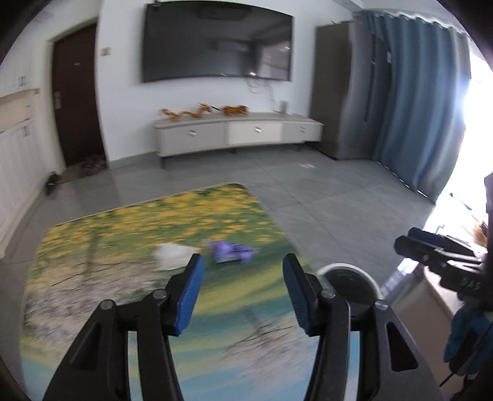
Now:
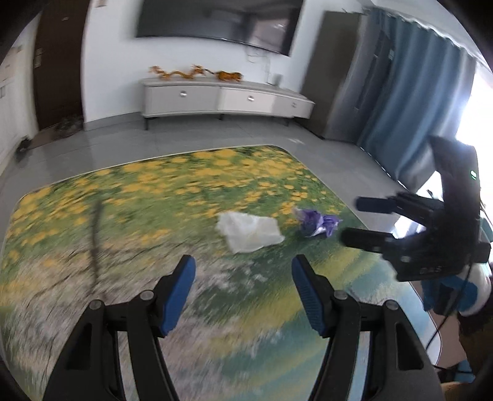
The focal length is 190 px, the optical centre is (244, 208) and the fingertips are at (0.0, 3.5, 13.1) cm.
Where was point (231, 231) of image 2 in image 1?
[162, 255]
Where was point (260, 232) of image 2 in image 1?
[182, 257]
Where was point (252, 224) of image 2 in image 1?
[177, 251]
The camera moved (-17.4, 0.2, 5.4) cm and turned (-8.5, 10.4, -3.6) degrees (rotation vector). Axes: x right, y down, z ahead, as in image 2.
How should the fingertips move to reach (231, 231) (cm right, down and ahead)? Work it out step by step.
Match in image 1: (162, 255)
Lens distortion: too large to triangulate
Estimated depth: about 20.9 cm
Right of the camera = (x - centre x) * depth / focal length = (231 - 244) * 20.9 / 190 = -1.4 cm
Down from the camera = (y - centre y) * depth / focal length = (231 - 208) * 20.9 / 190 = 2.5 cm
From the fingertips = (right, down, depth) - fingertips = (-1.4, 2.5, 20.9) - (0.0, 3.5, 13.1) = (-1.4, -1.0, 7.8) cm
Between the fingers? no
